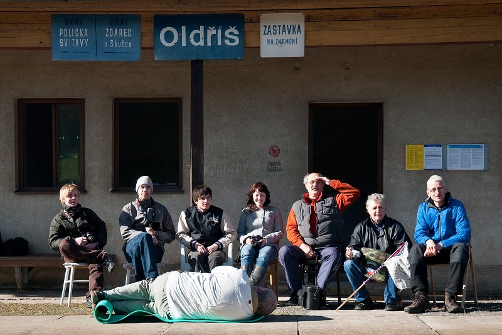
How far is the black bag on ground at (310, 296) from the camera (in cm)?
731.2
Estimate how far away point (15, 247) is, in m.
8.680
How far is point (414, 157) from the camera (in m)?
8.617
